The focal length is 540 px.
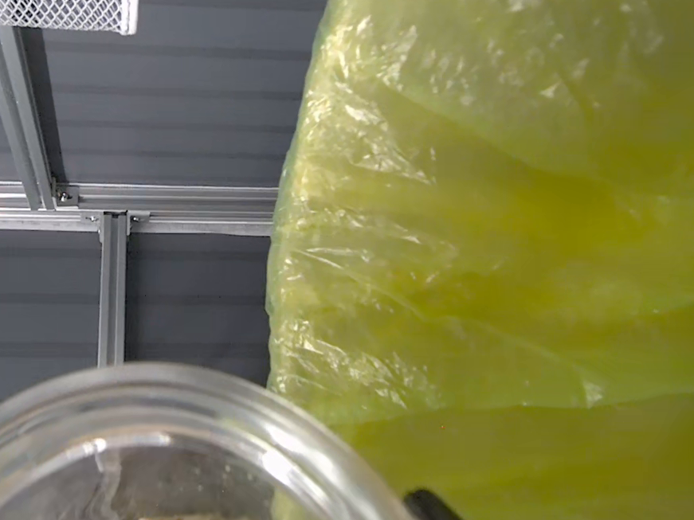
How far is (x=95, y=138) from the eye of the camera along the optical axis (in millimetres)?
516

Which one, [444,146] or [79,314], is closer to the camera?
[444,146]

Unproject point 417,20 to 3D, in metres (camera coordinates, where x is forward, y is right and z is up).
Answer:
(0.137, 0.015, 0.054)

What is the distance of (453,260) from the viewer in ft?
0.564

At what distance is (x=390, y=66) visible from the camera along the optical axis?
147mm

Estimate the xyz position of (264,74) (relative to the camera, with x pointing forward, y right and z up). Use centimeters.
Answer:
(48.3, -7.3, 15.8)

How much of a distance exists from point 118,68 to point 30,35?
80mm

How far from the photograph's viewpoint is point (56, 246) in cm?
59.9

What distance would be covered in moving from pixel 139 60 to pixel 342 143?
34.0 cm

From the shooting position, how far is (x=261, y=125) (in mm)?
554

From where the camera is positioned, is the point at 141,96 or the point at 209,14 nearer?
the point at 209,14

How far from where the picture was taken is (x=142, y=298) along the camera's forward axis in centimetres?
62.0

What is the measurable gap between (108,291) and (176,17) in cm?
33.0

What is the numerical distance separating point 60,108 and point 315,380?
415mm

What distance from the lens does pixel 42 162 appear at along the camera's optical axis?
1.640 ft

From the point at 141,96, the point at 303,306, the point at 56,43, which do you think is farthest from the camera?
the point at 141,96

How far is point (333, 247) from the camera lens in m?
0.174
